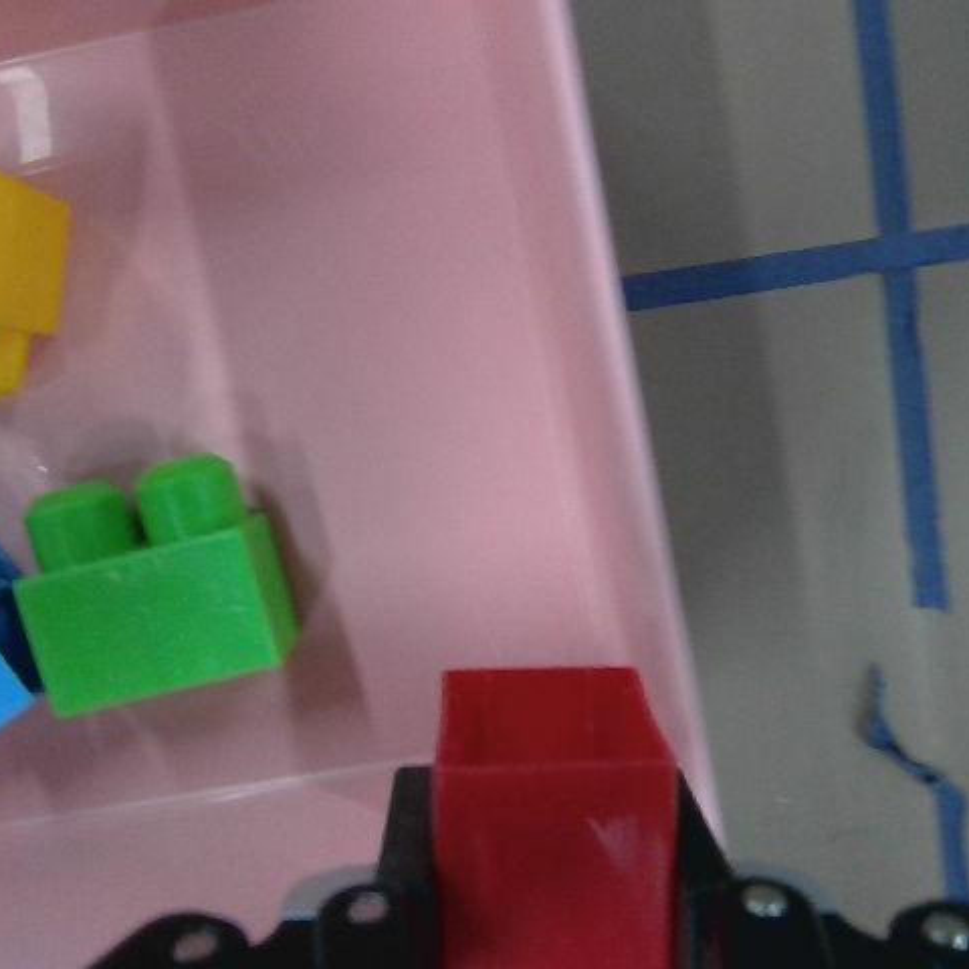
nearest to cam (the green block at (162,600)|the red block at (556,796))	the red block
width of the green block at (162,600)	7 cm
